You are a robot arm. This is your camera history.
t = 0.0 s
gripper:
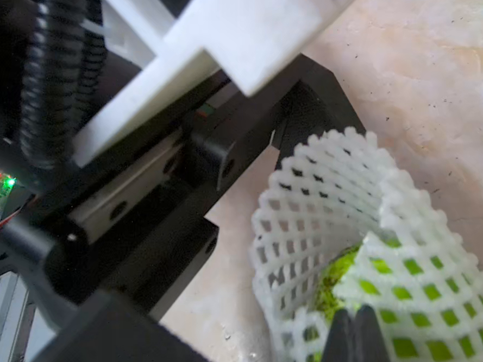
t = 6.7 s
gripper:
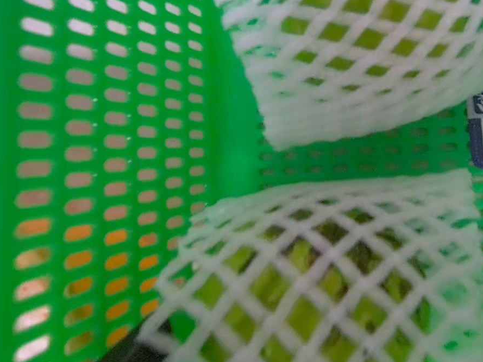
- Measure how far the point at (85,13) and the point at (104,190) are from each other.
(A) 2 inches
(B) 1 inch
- A
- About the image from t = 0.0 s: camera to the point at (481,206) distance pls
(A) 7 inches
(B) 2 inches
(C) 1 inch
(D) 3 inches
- A
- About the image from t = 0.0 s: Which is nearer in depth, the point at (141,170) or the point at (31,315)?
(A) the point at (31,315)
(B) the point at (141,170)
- B
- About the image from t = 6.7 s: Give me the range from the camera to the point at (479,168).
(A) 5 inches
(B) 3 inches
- A
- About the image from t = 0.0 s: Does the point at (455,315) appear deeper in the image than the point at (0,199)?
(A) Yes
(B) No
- B
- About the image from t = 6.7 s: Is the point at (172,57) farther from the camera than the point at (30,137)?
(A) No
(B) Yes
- B
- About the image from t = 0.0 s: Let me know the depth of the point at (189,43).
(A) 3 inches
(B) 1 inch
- A
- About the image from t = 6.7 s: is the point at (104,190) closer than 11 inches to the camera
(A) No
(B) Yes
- B
